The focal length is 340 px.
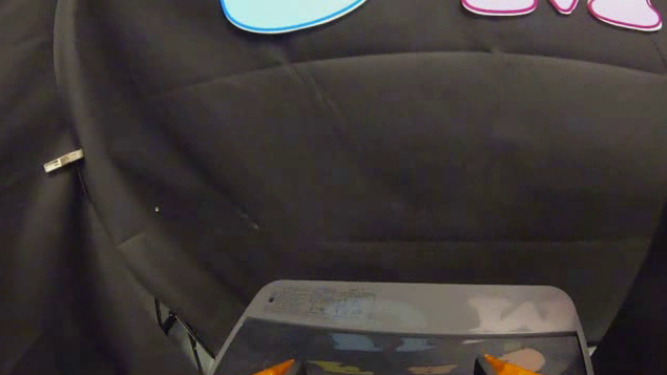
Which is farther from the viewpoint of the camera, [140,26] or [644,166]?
[140,26]

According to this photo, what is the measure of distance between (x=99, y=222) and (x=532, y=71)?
101.0cm

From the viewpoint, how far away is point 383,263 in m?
0.66

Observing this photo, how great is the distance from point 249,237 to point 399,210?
336 mm

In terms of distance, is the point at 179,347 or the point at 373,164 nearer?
the point at 373,164

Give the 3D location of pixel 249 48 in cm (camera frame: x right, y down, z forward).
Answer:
(-15.1, -27.1, 53.3)

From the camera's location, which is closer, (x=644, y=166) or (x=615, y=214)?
(x=644, y=166)

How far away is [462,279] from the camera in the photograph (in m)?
0.63

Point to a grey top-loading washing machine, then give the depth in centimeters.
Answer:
(403,308), 29.7 centimeters

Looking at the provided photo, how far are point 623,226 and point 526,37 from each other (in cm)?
43.4

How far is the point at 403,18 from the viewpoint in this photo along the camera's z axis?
1.490 feet

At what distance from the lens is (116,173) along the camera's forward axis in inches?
29.06

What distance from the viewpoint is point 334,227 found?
2.126 feet

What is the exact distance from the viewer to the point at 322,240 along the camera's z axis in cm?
67.0

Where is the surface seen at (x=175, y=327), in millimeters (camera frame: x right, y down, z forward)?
(-594, 546, 1057)

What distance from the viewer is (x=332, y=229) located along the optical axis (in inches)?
25.68

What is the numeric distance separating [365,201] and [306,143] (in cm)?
15.5

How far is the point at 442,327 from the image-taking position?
26.6 cm
